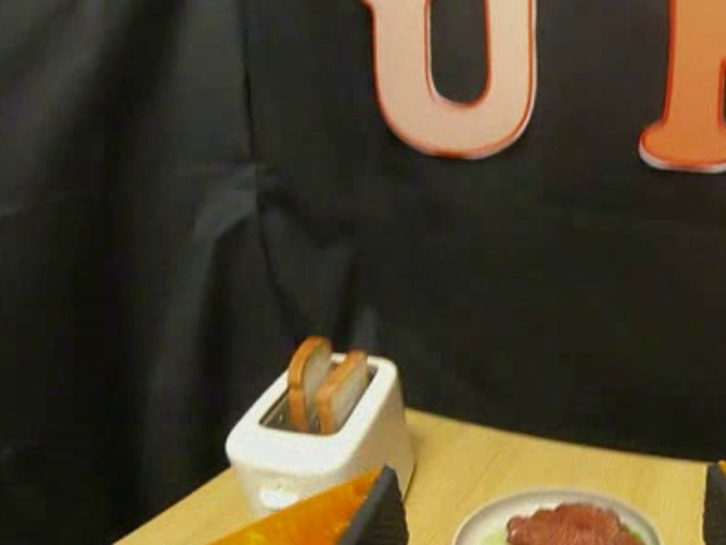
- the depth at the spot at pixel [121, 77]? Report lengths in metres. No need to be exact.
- Estimated at 0.81 m.
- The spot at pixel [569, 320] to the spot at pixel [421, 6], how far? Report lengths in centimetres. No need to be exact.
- Roughly 51 cm.
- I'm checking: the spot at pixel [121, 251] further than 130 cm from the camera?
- no
